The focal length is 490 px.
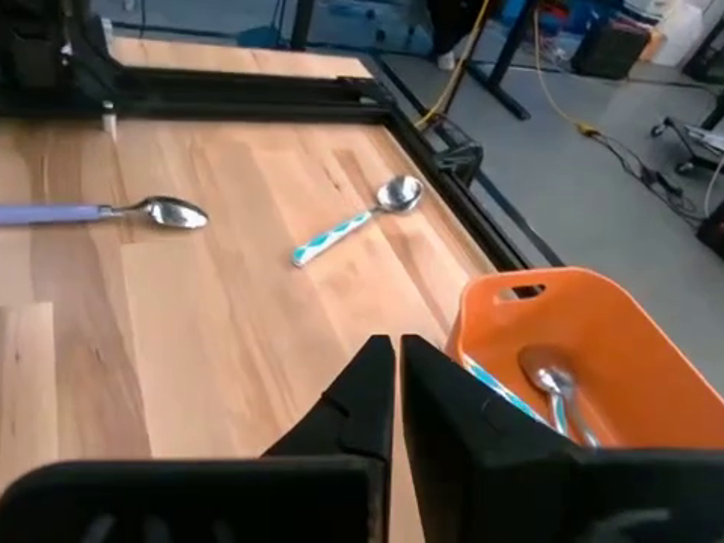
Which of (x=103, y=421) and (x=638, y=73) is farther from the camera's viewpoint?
(x=638, y=73)

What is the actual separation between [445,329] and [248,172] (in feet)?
0.771

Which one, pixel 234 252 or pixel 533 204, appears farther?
pixel 533 204

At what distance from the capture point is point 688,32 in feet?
15.364

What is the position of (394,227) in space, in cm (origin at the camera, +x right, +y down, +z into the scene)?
(3.1, -4.2, 46.8)

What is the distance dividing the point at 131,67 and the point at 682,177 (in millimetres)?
3388

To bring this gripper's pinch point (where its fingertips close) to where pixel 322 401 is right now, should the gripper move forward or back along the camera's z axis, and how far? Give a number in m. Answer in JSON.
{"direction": "back", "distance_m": 0.037}

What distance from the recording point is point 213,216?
408 mm

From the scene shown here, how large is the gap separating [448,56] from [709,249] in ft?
6.245

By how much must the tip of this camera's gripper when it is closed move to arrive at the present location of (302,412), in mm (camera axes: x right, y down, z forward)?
(-46, 70, 198)

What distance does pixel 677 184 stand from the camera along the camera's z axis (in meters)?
2.931

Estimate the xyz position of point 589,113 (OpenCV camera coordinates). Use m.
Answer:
(1.566, -1.089, 3.395)

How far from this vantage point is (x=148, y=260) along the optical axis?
35.7 centimetres

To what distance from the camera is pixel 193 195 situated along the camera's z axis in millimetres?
420

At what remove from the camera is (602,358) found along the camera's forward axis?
1.208 ft

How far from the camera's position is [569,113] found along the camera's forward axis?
3290 mm

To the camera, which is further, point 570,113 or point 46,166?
point 570,113

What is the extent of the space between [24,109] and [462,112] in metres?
2.705

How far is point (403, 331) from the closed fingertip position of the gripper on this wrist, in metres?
0.272

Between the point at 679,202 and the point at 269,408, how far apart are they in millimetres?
3125

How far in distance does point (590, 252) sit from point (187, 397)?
7.204ft

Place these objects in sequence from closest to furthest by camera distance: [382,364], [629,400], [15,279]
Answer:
[382,364] < [15,279] < [629,400]

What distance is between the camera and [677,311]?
80.66 inches

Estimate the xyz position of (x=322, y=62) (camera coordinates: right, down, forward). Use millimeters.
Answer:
(-56, -289, 675)

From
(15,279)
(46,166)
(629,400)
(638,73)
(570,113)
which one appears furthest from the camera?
(638,73)

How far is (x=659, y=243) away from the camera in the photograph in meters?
2.406

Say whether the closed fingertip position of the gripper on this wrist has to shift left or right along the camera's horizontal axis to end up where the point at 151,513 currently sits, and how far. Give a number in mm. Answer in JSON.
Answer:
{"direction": "left", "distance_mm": 24}
